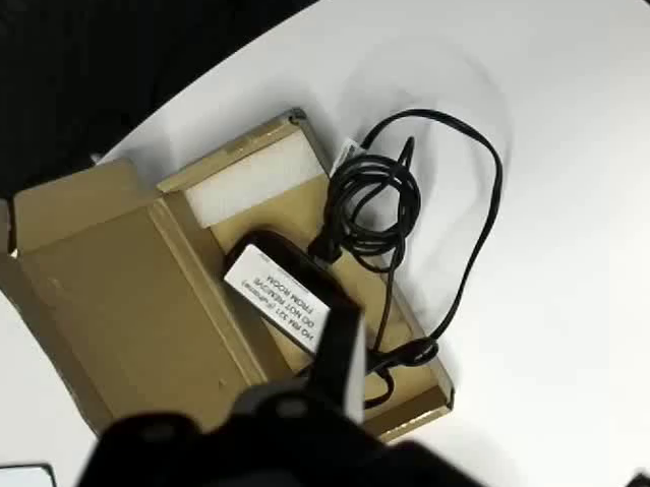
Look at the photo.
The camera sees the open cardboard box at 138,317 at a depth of 559 mm.
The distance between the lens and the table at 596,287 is 573 mm.
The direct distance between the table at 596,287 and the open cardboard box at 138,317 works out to 349 mm.
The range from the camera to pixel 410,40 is 576 mm.
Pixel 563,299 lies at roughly 582 mm from the camera.
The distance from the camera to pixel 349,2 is 583 mm.
